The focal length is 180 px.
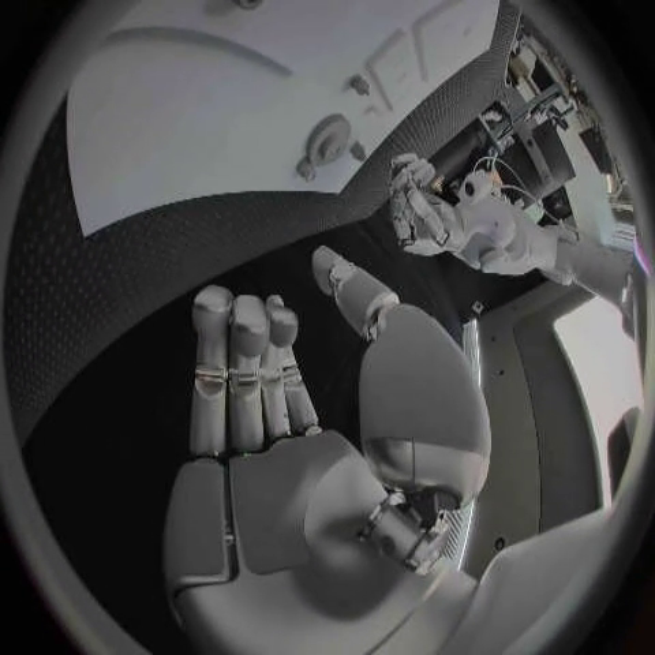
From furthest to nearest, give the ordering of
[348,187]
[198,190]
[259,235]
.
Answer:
1. [348,187]
2. [259,235]
3. [198,190]

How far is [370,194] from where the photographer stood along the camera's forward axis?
0.481 m

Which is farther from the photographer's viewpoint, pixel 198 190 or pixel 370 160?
pixel 370 160

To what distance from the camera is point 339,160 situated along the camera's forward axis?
237mm

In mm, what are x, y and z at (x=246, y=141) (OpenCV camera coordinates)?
(-65, -129, 120)

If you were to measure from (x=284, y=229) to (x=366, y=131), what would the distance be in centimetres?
19.9

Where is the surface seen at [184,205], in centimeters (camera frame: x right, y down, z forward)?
(-12.6, -9.0, 12.7)

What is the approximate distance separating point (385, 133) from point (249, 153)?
241 mm

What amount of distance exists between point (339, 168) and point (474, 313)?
12.013 ft

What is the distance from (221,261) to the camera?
0.836 ft

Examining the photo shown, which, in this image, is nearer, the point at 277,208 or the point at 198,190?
the point at 198,190

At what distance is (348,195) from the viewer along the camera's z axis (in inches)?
15.34

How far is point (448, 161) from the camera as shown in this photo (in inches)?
37.43

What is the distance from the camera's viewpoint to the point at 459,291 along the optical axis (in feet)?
8.651

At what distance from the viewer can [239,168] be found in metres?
0.140

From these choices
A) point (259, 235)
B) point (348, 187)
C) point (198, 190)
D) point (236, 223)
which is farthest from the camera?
point (348, 187)

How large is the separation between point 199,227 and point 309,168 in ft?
0.453

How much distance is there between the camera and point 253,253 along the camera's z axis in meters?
0.313

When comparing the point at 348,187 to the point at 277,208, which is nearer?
the point at 277,208

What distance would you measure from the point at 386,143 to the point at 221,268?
350 mm

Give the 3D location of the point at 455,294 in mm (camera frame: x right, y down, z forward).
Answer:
(2326, -463, 2703)

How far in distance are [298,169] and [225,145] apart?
0.105 m

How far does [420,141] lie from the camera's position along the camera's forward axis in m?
0.331
